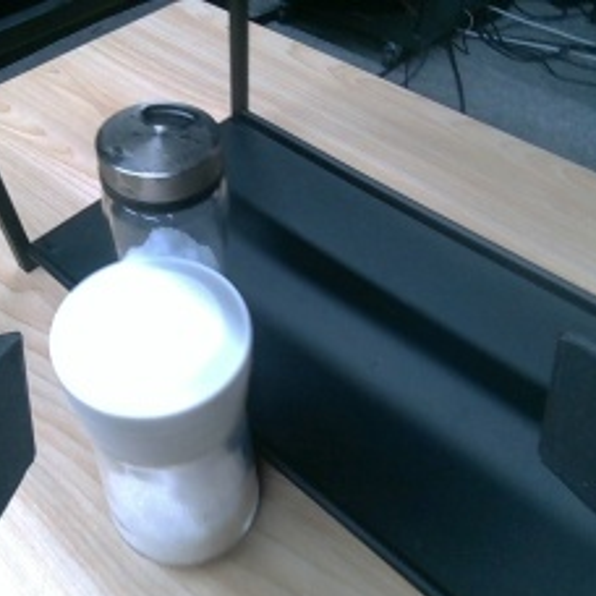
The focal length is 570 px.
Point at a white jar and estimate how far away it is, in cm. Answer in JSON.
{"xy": [160, 403], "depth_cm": 14.8}
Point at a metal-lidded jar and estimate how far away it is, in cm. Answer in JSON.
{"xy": [160, 184], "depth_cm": 23.6}
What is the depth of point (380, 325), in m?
0.320
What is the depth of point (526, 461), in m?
0.268
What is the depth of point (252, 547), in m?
0.259
